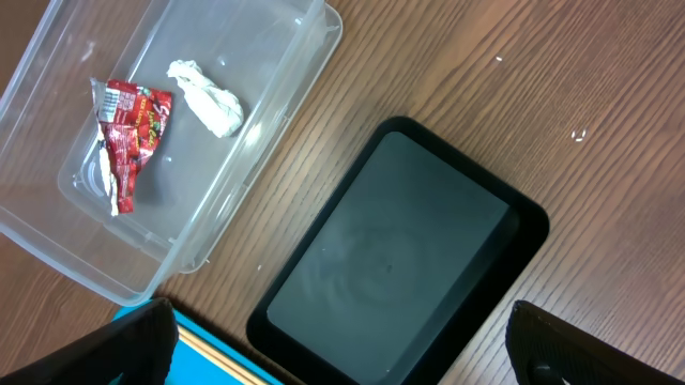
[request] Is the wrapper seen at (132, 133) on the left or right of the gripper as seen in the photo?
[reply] Left.
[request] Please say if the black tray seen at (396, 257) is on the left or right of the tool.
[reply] Right.
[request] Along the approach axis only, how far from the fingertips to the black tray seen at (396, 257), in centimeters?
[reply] Approx. 23.2 cm.
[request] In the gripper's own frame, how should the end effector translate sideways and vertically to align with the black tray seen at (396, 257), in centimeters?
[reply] Right by 5.8 cm; down by 14.3 cm.
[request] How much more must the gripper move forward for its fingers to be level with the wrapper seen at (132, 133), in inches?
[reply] Approx. 10.5 in.
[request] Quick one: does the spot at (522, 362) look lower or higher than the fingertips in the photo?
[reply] Lower.
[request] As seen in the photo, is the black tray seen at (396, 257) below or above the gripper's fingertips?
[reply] Above.
